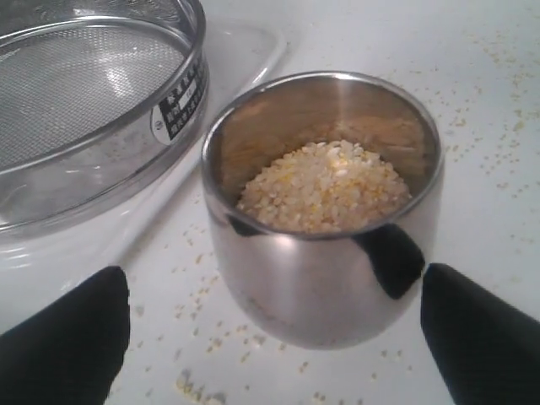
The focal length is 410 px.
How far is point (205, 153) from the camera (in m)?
0.120
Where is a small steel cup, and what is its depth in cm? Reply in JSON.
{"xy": [319, 290], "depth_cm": 11.1}
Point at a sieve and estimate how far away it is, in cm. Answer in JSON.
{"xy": [104, 79], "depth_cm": 28.5}
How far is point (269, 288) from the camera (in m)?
0.115
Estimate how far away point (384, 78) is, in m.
0.258
